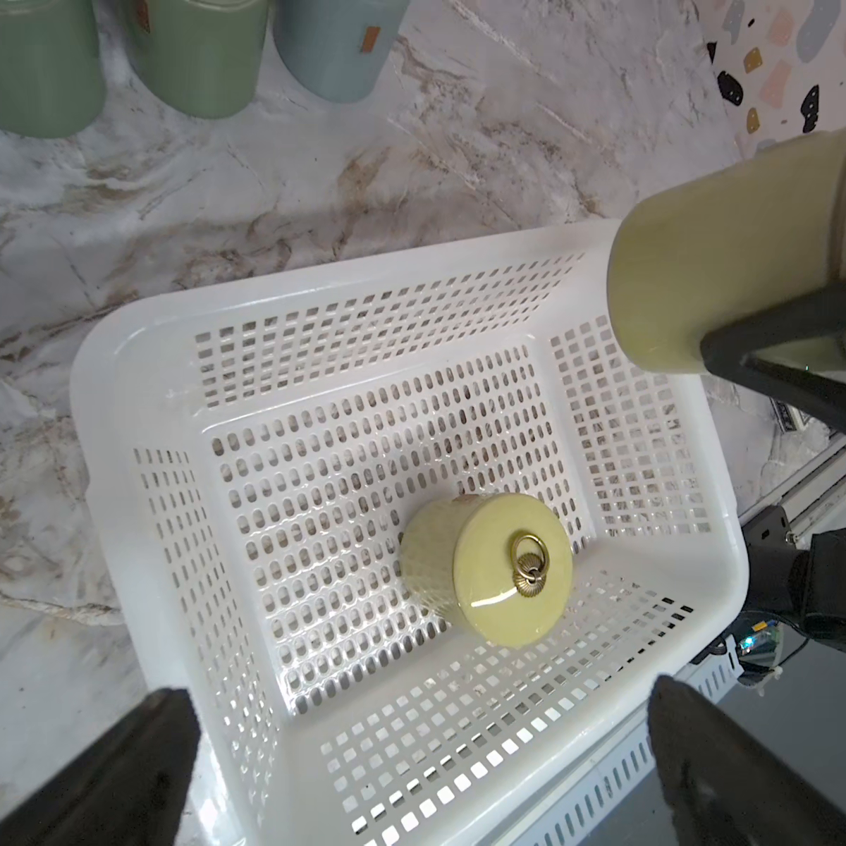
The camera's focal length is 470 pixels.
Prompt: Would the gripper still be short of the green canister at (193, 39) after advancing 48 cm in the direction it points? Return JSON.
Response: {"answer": false}

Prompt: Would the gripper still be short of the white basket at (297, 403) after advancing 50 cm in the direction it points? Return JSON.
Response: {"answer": false}

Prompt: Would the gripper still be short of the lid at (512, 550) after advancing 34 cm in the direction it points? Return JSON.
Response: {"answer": false}

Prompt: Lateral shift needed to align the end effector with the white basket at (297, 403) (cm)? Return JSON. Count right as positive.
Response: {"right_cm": -8.2}

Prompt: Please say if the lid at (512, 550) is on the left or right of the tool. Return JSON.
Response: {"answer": "right"}

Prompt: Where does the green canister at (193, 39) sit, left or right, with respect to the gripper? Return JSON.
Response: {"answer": "left"}

